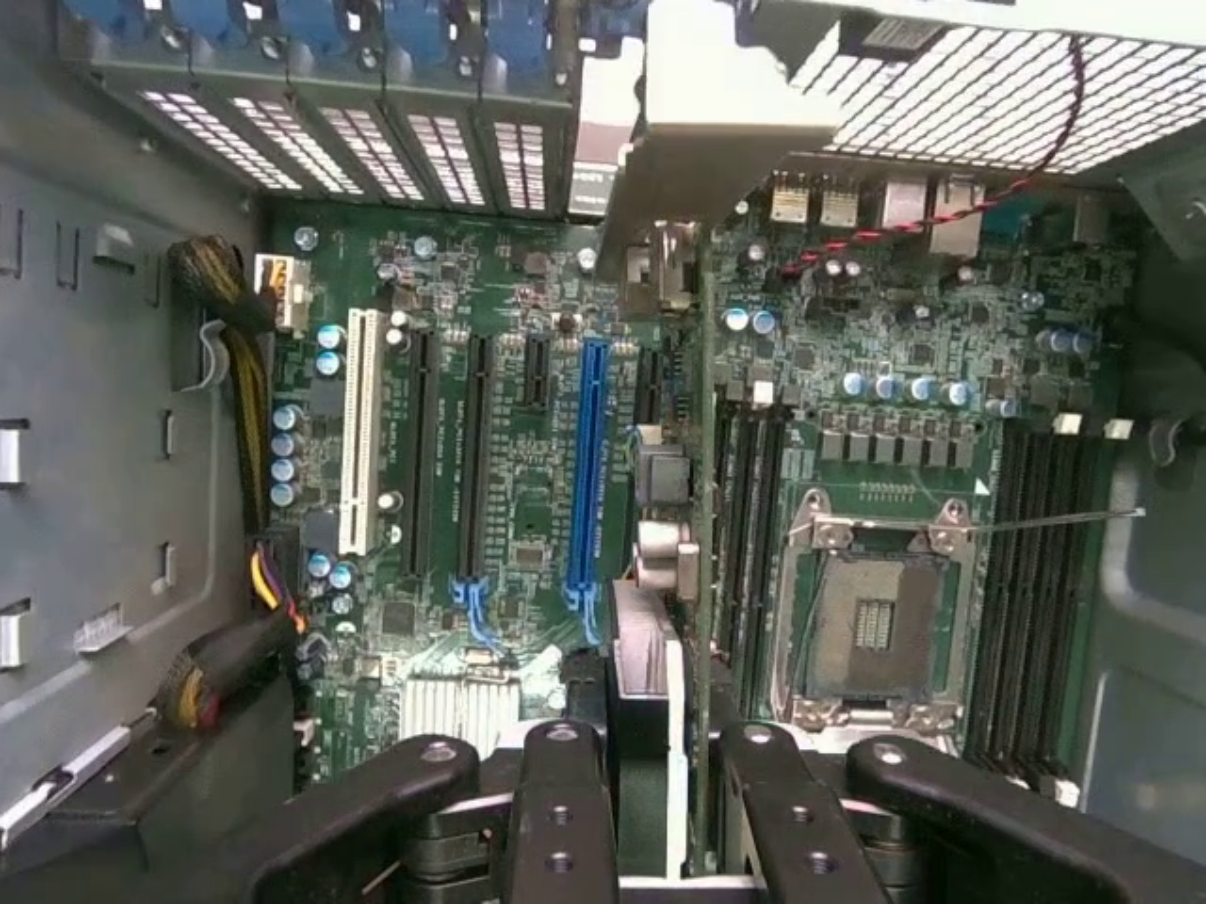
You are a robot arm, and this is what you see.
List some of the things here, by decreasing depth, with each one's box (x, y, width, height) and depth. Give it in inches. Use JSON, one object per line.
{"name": "blue capacitor", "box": [908, 377, 27, 26], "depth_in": 10.8}
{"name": "blue expansion slot", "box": [563, 339, 48, 305], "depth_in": 10.7}
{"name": "blue capacitor", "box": [842, 371, 23, 26], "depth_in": 10.7}
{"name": "black RAM slot", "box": [633, 348, 28, 76], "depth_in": 10.7}
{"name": "blue capacitor", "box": [752, 311, 24, 24], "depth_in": 10.6}
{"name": "blue capacitor", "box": [328, 561, 28, 28], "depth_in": 10.5}
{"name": "green computer motherboard", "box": [269, 203, 864, 577], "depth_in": 10.5}
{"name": "blue capacitor", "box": [307, 552, 27, 28], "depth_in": 10.4}
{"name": "black RAM slot", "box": [522, 335, 28, 76], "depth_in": 10.4}
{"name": "black RAM slot", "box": [458, 335, 38, 245], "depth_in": 10.3}
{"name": "blue capacitor", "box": [269, 482, 31, 26], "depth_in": 10.3}
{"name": "blue capacitor", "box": [269, 458, 29, 24], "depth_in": 10.3}
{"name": "blue capacitor", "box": [269, 431, 33, 27], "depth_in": 10.2}
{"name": "black RAM slot", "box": [401, 330, 38, 248], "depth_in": 10.2}
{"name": "blue capacitor", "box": [271, 403, 32, 28], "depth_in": 10.2}
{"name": "blue capacitor", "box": [315, 350, 28, 27], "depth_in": 10.2}
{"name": "blue capacitor", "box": [317, 324, 30, 26], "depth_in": 10.2}
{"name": "white PCI slot", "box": [337, 309, 47, 247], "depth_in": 10.0}
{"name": "red wire", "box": [780, 36, 305, 241], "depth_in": 6.0}

